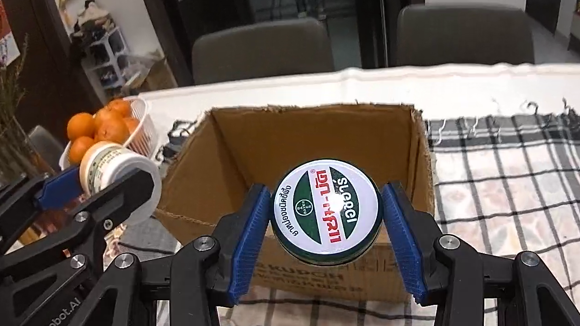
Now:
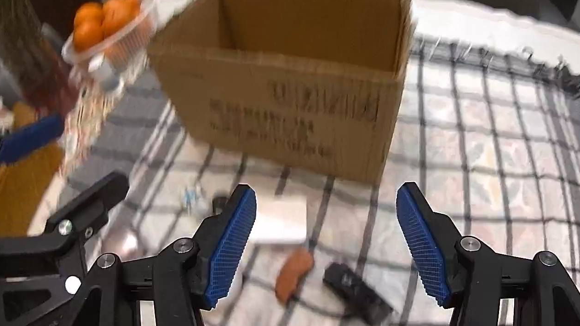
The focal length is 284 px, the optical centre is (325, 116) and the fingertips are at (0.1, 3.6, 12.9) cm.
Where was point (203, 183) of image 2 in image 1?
[235, 318]
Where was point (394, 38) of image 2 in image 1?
[407, 150]
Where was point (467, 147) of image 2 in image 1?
[490, 236]
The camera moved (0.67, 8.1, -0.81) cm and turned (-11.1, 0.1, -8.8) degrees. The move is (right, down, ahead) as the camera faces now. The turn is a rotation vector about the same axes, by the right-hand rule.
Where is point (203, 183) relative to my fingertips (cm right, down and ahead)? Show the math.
Same point in image 1: (235, 318)
Lens distortion: too large to triangulate
Estimated depth ≈ 29.9 cm
Right of the camera ≈ -14.1 cm
Down from the camera ≈ 7.7 cm
From the fingertips = (right, down, depth) − fingertips = (-14.1, 7.7, 29.9) − (0.1, 3.6, 12.9) = (-14.2, 4.1, 17.0) cm
Would the fingertips close on that exact spot? no
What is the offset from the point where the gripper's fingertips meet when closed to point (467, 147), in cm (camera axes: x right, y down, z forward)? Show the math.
Same point in image 1: (490, 236)
Lens distortion: too large to triangulate
Estimated depth ≈ 31.5 cm
Right of the camera ≈ 17.4 cm
Down from the camera ≈ 3.8 cm
From the fingertips = (right, down, depth) − fingertips = (17.4, 3.8, 31.5) − (0.1, 3.6, 12.9) = (17.3, 0.2, 18.6) cm
Would the fingertips close on that exact spot? no
